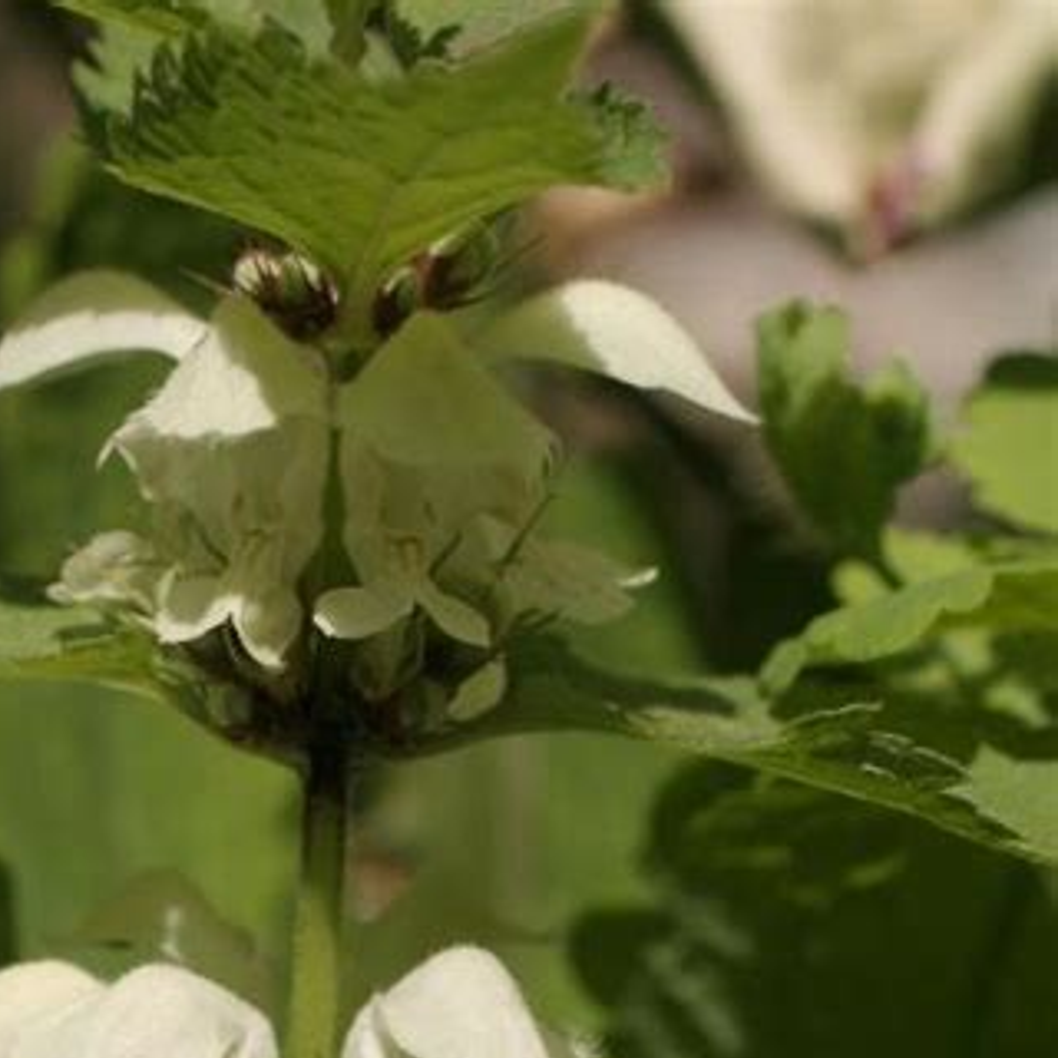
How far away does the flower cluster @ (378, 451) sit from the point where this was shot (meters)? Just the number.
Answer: 0.274
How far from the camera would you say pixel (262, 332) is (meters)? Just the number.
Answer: 0.273
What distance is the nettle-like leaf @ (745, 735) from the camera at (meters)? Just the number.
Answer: 0.280
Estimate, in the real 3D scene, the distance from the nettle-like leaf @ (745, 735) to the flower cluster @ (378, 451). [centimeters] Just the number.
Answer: 2.7
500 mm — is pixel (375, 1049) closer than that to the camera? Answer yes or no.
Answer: yes
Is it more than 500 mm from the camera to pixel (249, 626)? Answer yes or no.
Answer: no
